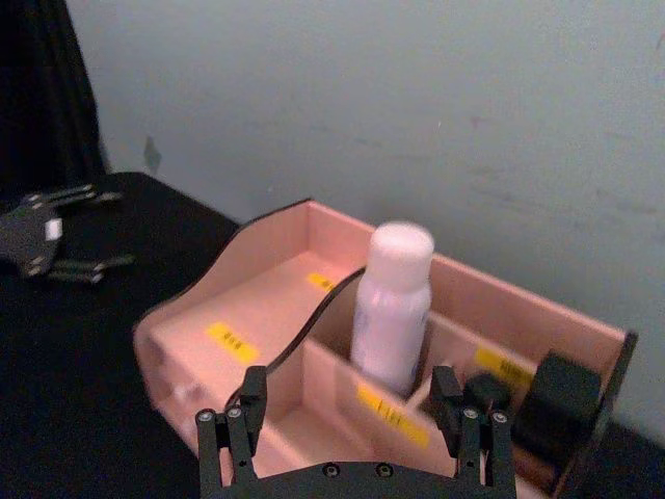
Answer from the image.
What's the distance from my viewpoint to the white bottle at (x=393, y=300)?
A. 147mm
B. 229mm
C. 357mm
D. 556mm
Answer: B.
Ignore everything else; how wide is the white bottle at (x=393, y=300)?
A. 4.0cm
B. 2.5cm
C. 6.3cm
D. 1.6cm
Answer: A.
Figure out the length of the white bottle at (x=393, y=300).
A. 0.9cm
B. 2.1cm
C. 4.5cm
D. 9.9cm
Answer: D.
